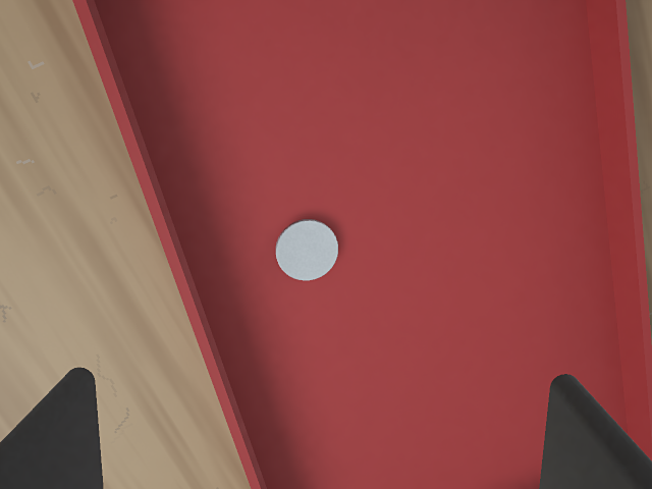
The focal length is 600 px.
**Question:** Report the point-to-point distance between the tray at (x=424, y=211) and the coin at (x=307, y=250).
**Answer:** 3.9 centimetres

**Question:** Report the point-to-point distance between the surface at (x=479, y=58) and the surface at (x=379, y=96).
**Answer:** 3.2 centimetres

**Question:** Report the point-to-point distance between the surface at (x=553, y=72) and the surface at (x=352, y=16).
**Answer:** 6.5 centimetres

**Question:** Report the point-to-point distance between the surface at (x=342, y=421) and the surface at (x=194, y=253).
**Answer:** 7.8 centimetres

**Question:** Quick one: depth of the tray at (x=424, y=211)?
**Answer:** 18.9 centimetres

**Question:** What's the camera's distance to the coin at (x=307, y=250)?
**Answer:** 18.3 centimetres

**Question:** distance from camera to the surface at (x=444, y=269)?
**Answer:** 19.6 centimetres

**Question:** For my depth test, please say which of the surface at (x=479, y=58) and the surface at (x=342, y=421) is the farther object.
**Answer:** the surface at (x=342, y=421)

